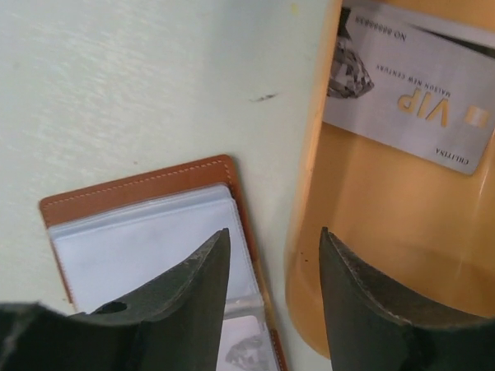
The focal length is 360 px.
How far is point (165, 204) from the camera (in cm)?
17.7
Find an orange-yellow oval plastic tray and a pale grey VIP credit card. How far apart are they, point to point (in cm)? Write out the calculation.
Orange-yellow oval plastic tray: at (440, 225), depth ≈ 18.9 cm
Pale grey VIP credit card: at (418, 90), depth ≈ 16.8 cm
Gap across the image ≈ 6.9 cm
Depth gap = 18.9 − 16.8 = 2.1 cm
Straight-line distance = √(gap across the image² + depth gap²) = √(6.9² + 2.1²) = 7.2 cm
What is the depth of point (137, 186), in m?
0.181
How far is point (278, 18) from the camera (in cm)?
16.9
